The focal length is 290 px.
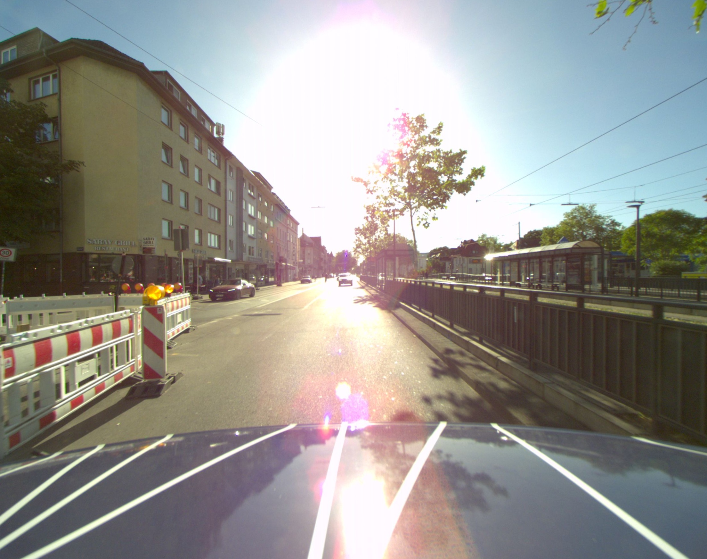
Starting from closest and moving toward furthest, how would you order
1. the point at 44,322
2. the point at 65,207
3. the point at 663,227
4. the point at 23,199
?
the point at 44,322 → the point at 23,199 → the point at 65,207 → the point at 663,227

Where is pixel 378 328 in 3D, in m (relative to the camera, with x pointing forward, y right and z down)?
(8.85, 0.76, 1.48)

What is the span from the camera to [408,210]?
11737mm

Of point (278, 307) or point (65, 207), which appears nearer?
point (278, 307)

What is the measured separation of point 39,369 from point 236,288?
1706 centimetres

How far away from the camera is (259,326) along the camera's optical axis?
9.51 m

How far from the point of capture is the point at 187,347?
696cm

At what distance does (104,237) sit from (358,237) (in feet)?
64.1

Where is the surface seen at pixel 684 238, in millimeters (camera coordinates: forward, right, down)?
(42095, 46169, -5684)

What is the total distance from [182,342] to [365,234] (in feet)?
73.0

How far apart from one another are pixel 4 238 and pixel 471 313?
67.6ft

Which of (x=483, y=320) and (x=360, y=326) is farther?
(x=360, y=326)

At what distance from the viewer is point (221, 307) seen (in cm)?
1546

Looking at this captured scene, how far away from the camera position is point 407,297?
36.8 feet

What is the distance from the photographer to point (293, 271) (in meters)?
66.7

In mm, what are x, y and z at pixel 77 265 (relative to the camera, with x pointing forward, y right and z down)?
(16477, -16051, -818)

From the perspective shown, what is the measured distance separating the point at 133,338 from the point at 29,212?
1869 cm

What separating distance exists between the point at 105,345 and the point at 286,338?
418 cm

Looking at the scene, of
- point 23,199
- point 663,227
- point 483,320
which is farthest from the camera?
point 663,227

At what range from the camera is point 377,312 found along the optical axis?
12.3m

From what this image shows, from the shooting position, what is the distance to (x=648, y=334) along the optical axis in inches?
312

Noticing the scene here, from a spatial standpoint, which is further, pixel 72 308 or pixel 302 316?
pixel 302 316

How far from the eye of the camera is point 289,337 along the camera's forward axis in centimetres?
779
